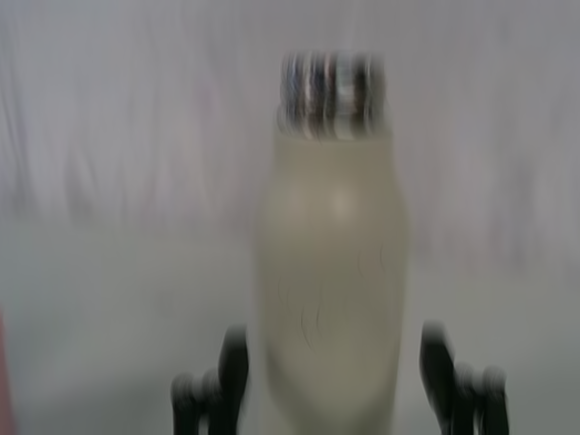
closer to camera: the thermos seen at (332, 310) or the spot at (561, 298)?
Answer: the thermos seen at (332, 310)
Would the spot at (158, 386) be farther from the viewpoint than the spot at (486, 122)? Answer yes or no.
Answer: no
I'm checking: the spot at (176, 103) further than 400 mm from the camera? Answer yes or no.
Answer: yes
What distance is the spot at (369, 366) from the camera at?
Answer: 176 mm
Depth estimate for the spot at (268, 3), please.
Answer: 521 mm
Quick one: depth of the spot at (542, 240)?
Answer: 507 mm
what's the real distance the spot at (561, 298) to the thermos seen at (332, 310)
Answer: 365 mm
